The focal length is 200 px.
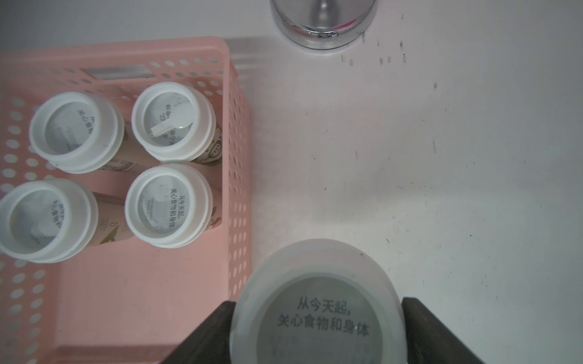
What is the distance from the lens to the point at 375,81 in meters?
0.271

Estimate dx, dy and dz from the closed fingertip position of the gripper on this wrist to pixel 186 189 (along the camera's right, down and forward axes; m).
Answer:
(-0.111, -0.051, 0.088)

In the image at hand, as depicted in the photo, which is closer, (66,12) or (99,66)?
(99,66)

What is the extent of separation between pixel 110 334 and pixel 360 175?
0.347m

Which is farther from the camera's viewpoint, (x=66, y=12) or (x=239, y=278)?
(x=66, y=12)

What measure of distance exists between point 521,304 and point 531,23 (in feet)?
1.126

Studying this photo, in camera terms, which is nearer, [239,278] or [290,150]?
[239,278]

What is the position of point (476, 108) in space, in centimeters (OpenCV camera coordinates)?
(22.2, -10.0, 26.4)

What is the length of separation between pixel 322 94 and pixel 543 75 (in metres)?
0.292

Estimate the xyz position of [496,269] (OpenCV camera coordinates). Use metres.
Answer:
(0.226, 0.087, 0.240)

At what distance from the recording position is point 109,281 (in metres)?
0.245

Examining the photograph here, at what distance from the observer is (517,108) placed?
263 millimetres

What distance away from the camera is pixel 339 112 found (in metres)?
0.267

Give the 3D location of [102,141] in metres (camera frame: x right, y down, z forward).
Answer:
(-0.189, -0.042, 0.190)

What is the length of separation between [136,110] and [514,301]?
0.443 m

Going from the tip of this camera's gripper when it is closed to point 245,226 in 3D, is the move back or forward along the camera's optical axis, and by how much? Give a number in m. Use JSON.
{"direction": "forward", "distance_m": 0.134}

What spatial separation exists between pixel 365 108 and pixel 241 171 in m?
0.175

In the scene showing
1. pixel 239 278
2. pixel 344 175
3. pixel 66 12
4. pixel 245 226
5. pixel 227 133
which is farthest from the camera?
pixel 66 12

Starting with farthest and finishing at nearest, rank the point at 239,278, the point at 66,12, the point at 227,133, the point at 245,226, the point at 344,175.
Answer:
the point at 66,12, the point at 344,175, the point at 245,226, the point at 239,278, the point at 227,133

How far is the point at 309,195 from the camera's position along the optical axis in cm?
25.5

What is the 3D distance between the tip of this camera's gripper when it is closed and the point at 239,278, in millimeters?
132

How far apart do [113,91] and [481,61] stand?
1.488 ft

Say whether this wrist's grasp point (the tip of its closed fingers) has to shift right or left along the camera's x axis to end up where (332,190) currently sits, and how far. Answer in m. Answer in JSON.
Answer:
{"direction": "right", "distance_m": 0.030}

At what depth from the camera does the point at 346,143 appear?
0.262 meters

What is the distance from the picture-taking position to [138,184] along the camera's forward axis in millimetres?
181

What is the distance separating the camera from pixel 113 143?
196 millimetres

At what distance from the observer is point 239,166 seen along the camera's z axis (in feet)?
0.704
